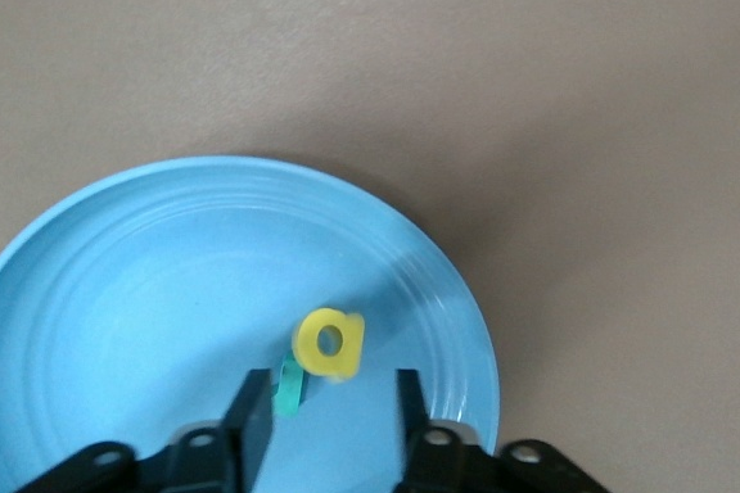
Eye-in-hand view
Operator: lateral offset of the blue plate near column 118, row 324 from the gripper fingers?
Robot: 8.5 cm to the left to line up with the blue plate near column 118, row 324.
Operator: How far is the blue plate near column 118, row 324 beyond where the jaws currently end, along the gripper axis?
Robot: It's 3.0 cm.
